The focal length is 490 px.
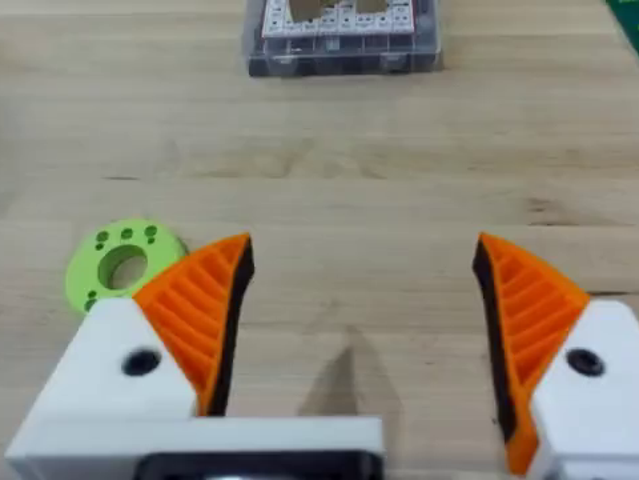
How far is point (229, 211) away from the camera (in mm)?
341

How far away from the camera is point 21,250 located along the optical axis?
347 millimetres

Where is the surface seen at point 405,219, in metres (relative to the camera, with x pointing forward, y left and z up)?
(0.321, -0.057, 0.014)

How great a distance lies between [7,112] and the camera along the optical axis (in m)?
0.395

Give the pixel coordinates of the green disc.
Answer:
(119, 260)

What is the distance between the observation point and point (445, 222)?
0.318m

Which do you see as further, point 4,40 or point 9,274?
point 4,40

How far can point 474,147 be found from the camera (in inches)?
13.28

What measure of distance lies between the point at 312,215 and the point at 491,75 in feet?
0.573

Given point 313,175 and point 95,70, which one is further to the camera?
point 95,70

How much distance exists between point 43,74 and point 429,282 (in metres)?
0.355

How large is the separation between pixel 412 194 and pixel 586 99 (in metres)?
0.150

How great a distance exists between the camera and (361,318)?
11.95 inches

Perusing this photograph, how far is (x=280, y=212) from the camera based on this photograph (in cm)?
33.3

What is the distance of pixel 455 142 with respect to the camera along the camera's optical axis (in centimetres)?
34.1

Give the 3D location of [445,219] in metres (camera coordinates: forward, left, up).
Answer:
(0.319, -0.084, 0.014)

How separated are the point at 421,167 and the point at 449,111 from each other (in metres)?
0.051
